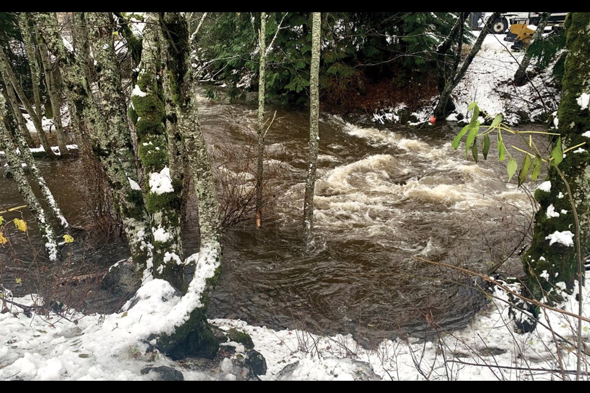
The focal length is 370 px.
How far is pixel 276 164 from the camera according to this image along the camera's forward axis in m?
11.4

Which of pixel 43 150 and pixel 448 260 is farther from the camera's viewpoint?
pixel 43 150

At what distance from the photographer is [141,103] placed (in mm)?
4699

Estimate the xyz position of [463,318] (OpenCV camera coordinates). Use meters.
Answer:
(2.59, 1.87, 5.63)

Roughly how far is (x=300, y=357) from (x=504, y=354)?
8.54ft

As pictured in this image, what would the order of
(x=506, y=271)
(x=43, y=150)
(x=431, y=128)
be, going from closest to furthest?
(x=506, y=271) → (x=43, y=150) → (x=431, y=128)

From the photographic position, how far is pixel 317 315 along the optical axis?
5.93 metres

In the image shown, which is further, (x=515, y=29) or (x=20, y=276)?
(x=20, y=276)

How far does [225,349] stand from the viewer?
184 inches

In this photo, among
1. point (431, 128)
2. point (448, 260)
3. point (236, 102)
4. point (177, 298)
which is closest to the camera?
point (177, 298)

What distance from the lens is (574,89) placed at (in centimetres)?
417

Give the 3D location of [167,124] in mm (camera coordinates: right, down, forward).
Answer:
(-2257, -1267, 6492)

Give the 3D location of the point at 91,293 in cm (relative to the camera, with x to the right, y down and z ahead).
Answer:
(-334, 159, 602)

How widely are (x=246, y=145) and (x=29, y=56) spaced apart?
6.64 m

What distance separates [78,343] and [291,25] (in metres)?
12.4

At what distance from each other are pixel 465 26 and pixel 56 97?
1529 centimetres

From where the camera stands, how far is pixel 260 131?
7.72m

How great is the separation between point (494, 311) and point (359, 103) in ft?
38.6

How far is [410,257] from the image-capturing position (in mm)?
7262

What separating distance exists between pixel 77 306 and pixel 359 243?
5.23m

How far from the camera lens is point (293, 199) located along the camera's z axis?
9.77 m

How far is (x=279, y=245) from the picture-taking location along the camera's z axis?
790 cm

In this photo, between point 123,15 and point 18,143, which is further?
point 18,143
